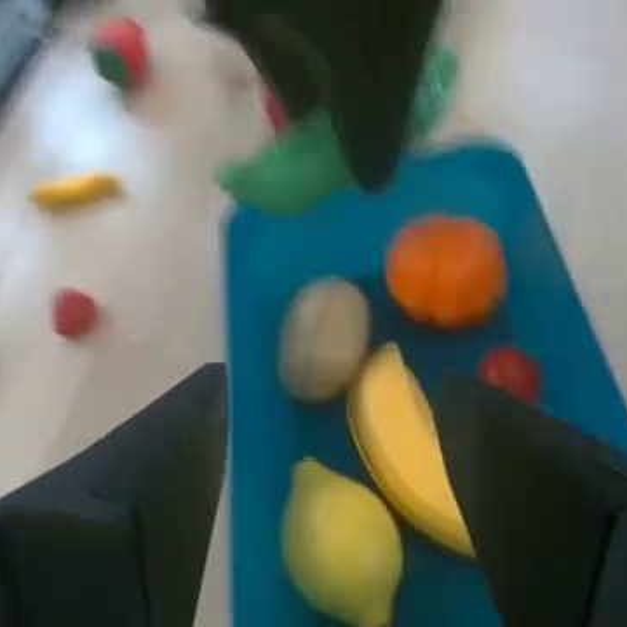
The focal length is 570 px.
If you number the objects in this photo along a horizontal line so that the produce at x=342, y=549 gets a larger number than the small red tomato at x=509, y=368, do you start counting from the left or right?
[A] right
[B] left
A

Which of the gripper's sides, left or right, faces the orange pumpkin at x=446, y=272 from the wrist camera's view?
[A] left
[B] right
B

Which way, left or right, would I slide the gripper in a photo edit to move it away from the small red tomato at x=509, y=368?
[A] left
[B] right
A

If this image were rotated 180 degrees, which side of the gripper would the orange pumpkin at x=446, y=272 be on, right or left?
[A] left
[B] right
A

